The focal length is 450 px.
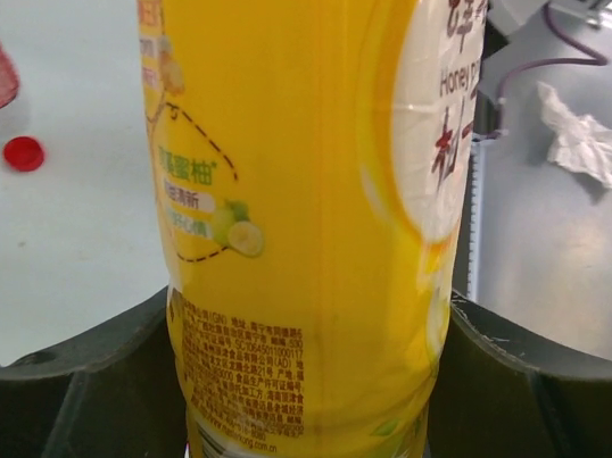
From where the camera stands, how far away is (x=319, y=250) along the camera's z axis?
6.9 centimetres

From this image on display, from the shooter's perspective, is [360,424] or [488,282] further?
[488,282]

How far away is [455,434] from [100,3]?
55.8 cm

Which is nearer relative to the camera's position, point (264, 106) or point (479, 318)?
point (264, 106)

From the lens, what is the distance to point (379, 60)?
0.198 ft

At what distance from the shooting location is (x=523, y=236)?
1.567ft

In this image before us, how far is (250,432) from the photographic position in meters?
0.085

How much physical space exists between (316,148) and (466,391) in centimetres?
6.0

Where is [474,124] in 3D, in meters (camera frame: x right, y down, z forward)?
(0.202, -0.125, 0.524)

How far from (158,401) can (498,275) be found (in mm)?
427

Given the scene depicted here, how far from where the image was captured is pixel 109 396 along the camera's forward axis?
72 mm

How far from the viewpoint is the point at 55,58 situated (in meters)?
0.453

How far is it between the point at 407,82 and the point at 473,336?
5.2cm

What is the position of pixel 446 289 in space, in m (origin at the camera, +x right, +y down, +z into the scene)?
(0.028, 0.012, 0.088)

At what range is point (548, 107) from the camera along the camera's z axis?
0.539 metres

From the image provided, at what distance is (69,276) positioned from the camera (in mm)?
379

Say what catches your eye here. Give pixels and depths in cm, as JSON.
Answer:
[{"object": "loose red cap", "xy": [24, 152], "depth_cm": 40.2}, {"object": "crumpled white tissue", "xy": [588, 139], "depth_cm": 52.8}]

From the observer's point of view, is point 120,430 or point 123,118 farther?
point 123,118
